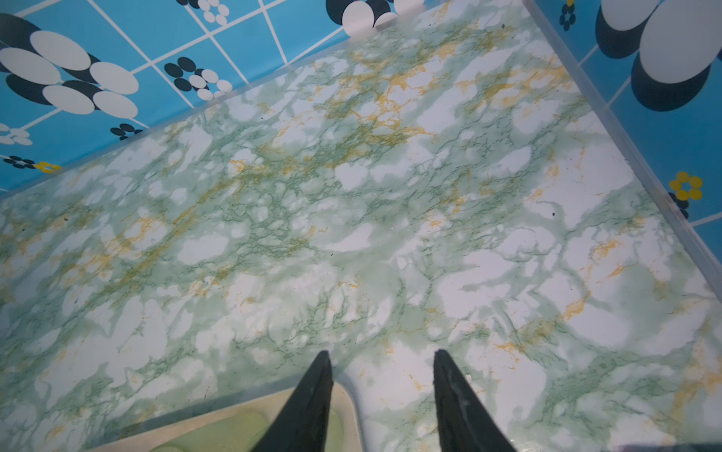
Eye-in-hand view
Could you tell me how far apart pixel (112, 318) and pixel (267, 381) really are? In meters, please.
0.27 meters.
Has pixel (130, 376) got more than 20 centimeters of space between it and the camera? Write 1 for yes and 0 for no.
1
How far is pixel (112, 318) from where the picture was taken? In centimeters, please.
37 centimeters.
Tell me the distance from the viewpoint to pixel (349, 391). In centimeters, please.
28 centimeters.
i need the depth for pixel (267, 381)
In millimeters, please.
297 millimeters.
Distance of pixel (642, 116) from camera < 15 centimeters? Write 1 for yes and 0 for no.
0
